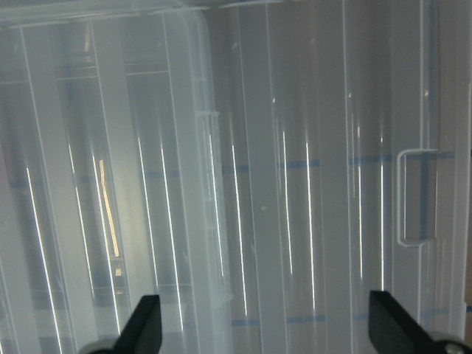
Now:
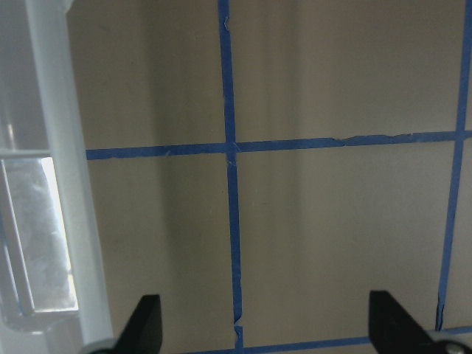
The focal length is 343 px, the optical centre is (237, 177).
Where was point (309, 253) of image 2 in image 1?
out of view
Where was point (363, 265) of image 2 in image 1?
out of view
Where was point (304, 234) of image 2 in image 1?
out of view
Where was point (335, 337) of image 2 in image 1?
out of view
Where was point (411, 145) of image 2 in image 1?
out of view
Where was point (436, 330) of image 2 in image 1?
out of view
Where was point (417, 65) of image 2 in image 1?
out of view
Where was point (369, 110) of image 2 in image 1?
out of view
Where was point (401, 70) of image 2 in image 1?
out of view
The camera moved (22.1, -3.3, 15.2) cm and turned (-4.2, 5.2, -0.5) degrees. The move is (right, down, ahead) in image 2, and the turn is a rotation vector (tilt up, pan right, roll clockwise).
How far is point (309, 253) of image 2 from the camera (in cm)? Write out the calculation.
Same point in image 1: out of view, so can't triangulate
Depth by eye ≈ 37.5 cm
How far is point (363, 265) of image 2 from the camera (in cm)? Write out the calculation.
Same point in image 1: out of view, so can't triangulate
Depth by eye ≈ 38.3 cm
